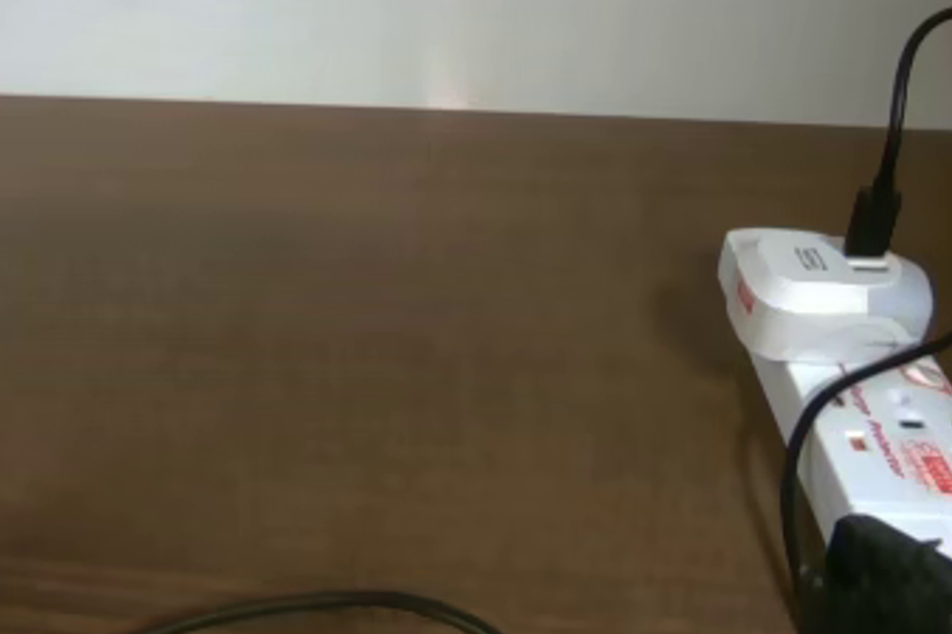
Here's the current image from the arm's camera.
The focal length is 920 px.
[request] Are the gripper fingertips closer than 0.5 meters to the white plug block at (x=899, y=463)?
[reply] Yes
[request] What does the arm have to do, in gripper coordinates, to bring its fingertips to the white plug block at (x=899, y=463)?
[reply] 0.170 meters to the right, 0.131 meters down, 0.173 meters forward
